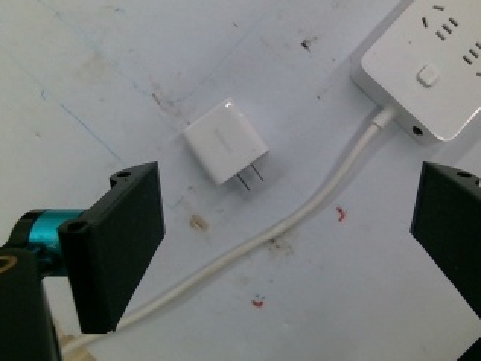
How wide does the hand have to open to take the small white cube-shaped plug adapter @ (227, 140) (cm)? 4.6
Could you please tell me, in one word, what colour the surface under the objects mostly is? White
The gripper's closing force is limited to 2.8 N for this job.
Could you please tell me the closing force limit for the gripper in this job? The gripper's closing force is limited to 2.8 N.
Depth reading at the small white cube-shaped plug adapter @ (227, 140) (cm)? 24.4
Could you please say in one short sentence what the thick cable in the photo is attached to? The cable is attached to the white power strip at the upper right.
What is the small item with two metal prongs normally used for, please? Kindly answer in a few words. Charging electronic devices
